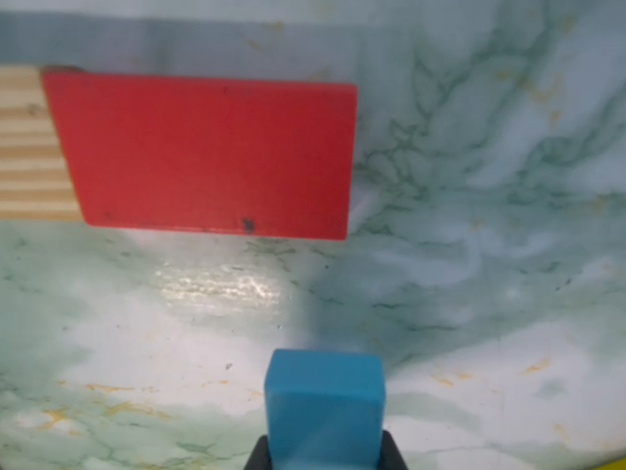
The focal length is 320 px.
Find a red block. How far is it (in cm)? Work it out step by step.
Location: (191, 155)
Opposite edges: (62, 147), (352, 162)
Size in pixels = √((352 - 62)² + (162 - 147)²) = 290 px
Actual size ≈ 6.1 cm
Distance from the camera = focal length × actual size / size in pixels = 320 × 6.1 / 290 = 6.7 cm
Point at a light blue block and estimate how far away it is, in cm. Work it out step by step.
Location: (325, 391)
Opposite edges: (268, 440), (379, 451)
Size in pixels = √((379 - 268)² + (451 - 440)²) = 112 px
Actual size ≈ 2.7 cm
Distance from the camera = focal length × actual size / size in pixels = 320 × 2.7 / 112 = 7.7 cm
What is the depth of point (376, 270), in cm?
9.2
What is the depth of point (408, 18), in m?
0.07
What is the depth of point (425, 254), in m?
0.09
